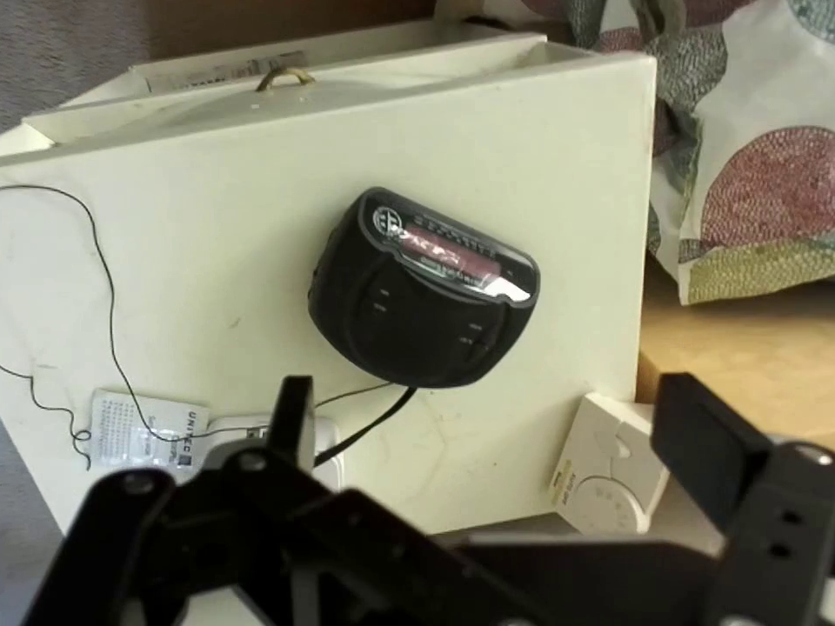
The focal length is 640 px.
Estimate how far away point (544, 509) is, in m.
0.540
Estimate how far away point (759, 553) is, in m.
0.084
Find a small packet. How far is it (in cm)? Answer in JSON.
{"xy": [120, 431], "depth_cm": 45.4}
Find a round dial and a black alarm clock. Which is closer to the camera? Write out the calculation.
Round dial: at (607, 507), depth: about 46.9 cm
Black alarm clock: at (424, 304), depth: about 37.8 cm
Depths: 37.8 < 46.9
Answer: black alarm clock
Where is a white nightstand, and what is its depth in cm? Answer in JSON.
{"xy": [225, 296], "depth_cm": 41.8}
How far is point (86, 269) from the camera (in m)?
0.401
